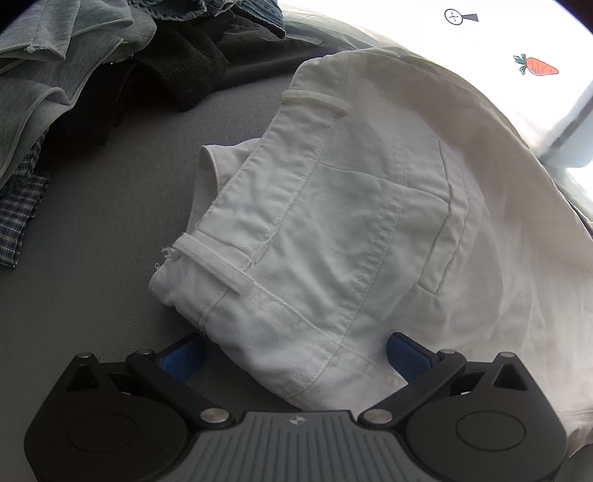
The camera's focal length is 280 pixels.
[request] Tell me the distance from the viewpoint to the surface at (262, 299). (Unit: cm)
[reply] The surface at (262, 299) sits about 12 cm away.
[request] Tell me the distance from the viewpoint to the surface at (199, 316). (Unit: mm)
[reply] It's 122 mm away.
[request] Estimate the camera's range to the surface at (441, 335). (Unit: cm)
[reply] Depth: 14 cm.
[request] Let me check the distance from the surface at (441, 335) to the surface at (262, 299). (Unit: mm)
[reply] About 101 mm apart.
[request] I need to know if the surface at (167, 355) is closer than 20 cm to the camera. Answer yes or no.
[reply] yes
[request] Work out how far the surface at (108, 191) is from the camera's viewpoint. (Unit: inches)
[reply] Close to 7 in.
